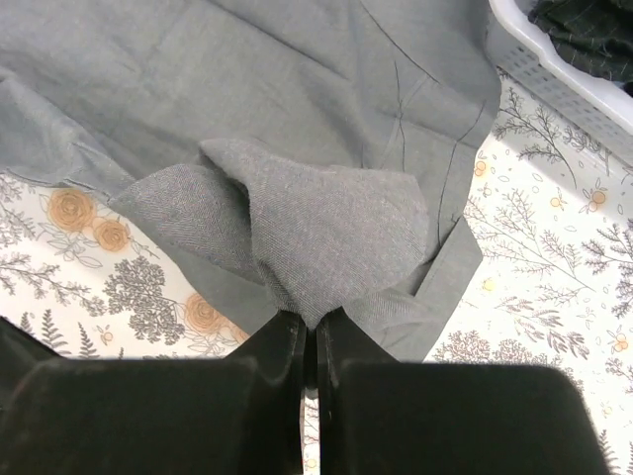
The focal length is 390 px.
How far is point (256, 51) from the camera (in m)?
0.331
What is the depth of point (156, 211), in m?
0.143
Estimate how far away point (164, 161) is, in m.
0.332
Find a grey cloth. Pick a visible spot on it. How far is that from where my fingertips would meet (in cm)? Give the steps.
Where the fingertips would meet: pixel (313, 292), depth ≈ 14.9 cm
Grey cloth: pixel (129, 98), depth ≈ 32.8 cm
Forward = object depth − fingertip depth = 32.8 − 14.9 = 17.9 cm
Right of the fingertips ≈ -15.8 cm
Down from the fingertips ≈ -14.1 cm
Straight-line distance = √(forward² + right² + down²) = √(17.9² + (-15.8)² + (-14.1)²) = 27.7 cm
